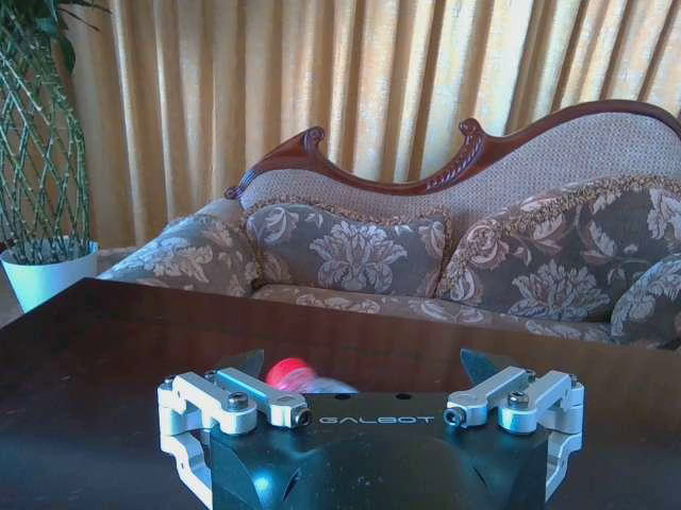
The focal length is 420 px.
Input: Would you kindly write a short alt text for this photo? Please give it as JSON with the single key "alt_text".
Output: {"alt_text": "A robot gripper over a dark wooden table, with a floral sofa, gold-coloured curtains and a potted plant in the background."}
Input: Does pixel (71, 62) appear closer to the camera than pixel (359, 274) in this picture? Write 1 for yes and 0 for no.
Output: 0
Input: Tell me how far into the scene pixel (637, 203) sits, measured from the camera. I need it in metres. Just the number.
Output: 1.27
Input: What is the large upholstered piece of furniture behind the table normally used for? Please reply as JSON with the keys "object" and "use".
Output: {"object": "sofa", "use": "sitting or lounging on"}
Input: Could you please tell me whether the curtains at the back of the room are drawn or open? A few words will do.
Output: Drawn closed
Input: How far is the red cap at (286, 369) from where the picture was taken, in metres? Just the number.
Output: 0.32
